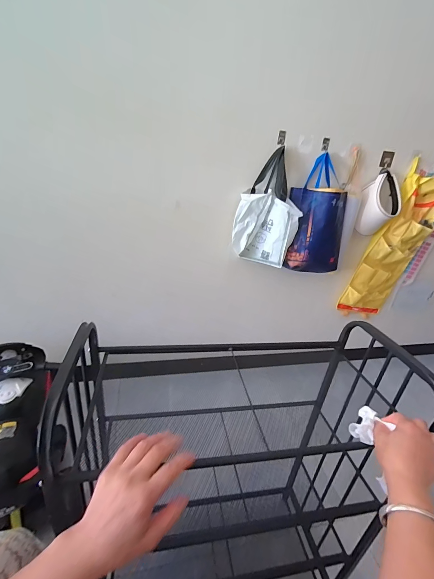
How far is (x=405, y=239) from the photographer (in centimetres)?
140.5

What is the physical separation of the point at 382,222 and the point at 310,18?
86.7 cm

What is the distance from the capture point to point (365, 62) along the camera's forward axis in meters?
1.148

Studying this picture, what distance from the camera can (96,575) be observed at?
261 mm

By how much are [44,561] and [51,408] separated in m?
0.147

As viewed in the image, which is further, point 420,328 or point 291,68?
point 420,328

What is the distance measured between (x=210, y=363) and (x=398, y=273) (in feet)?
3.849

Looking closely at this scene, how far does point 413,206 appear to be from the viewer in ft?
4.470

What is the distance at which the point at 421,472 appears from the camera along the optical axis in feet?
1.136

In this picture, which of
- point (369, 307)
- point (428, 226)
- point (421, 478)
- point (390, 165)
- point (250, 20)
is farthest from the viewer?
point (369, 307)

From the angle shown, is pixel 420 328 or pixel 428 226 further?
pixel 420 328

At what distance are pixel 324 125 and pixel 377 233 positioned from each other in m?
0.579

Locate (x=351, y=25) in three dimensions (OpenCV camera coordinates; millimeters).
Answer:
(515, -1006, 1098)

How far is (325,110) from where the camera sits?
1170mm

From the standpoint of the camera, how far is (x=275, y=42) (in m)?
1.040

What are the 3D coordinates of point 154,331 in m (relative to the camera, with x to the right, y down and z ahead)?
(-0.488, 0.335, 2.135)

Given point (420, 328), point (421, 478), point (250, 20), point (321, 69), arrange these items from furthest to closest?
point (420, 328) → point (321, 69) → point (250, 20) → point (421, 478)

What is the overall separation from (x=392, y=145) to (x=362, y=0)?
53.9cm

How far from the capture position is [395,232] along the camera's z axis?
139.1 cm

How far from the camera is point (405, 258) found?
1483mm

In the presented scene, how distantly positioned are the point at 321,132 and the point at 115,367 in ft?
4.560

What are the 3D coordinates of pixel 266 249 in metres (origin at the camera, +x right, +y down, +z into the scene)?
(0.221, -0.170, 1.217)

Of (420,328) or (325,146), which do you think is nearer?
(325,146)
